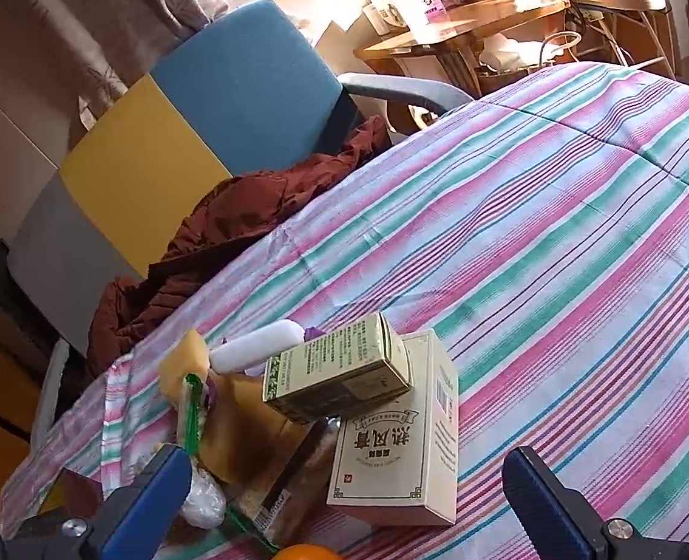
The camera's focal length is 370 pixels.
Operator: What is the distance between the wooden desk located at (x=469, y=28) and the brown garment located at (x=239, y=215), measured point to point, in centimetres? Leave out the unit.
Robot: 70.1
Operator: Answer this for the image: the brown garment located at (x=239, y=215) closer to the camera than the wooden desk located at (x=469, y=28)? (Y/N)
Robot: Y
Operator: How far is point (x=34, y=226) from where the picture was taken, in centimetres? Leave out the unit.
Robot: 82.2
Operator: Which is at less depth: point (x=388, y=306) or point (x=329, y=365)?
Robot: point (x=329, y=365)
